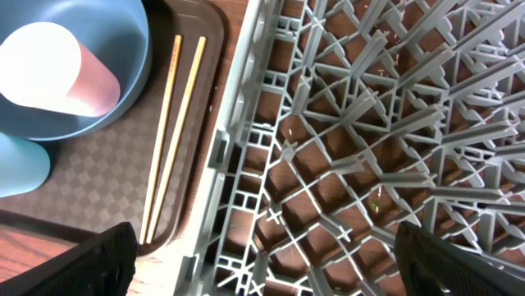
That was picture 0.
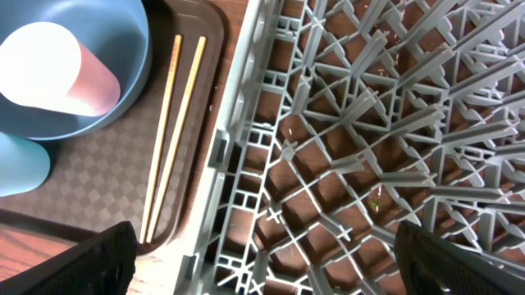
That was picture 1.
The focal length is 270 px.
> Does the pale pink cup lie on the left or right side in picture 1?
left
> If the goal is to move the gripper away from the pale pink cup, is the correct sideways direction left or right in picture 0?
right
